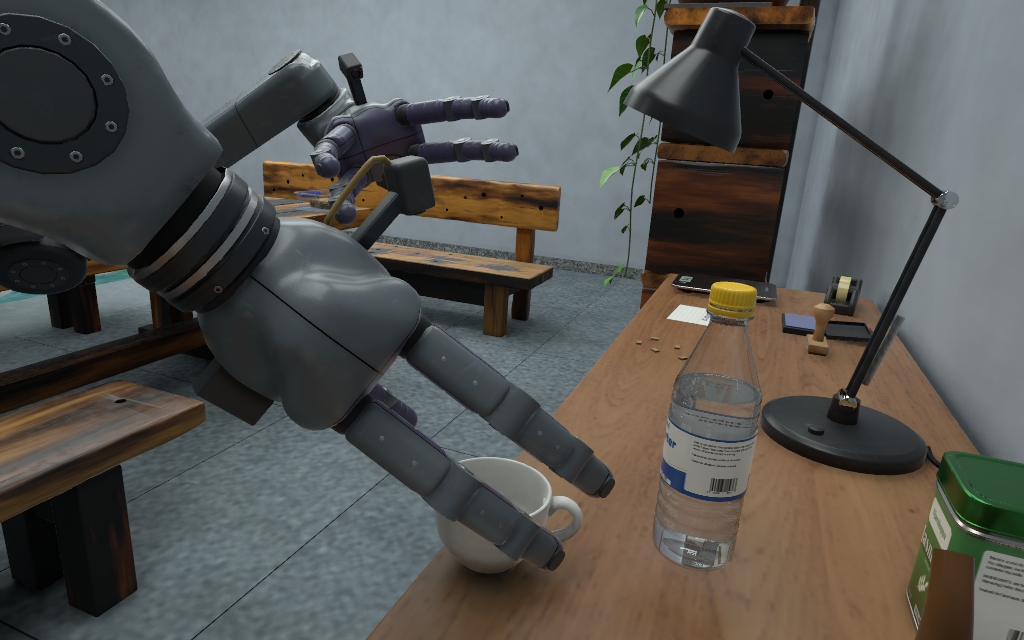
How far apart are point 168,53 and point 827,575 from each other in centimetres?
806.8

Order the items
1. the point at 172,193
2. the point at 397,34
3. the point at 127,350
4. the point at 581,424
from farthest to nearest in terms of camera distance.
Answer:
1. the point at 397,34
2. the point at 127,350
3. the point at 581,424
4. the point at 172,193

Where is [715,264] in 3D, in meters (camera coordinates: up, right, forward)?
(0.154, 0.563, 1.709)

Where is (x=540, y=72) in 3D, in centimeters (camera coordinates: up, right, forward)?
(212.1, 24.4, 529.7)

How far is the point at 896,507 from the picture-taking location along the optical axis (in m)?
0.574

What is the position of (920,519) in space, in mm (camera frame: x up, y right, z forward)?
(-180, 368, 557)

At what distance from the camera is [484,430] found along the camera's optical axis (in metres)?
2.472

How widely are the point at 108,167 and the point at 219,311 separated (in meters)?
0.069

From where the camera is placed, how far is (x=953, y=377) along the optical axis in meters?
0.860

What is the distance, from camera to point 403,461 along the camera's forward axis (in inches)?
10.73

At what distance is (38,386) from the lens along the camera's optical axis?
227.3cm

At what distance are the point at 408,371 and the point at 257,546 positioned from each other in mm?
1383

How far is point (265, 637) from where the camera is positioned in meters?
1.413

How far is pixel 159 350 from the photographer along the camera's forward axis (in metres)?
2.725

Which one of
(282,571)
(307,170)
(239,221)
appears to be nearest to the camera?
(239,221)

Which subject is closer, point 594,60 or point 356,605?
point 356,605

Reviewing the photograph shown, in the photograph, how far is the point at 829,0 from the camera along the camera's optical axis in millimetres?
4410

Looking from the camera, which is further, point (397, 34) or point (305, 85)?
point (397, 34)

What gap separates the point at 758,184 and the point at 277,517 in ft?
5.451

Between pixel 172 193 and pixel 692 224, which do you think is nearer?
pixel 172 193

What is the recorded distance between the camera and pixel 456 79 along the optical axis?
5594mm

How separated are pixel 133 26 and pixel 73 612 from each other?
7.393m

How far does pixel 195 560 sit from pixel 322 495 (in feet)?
1.348
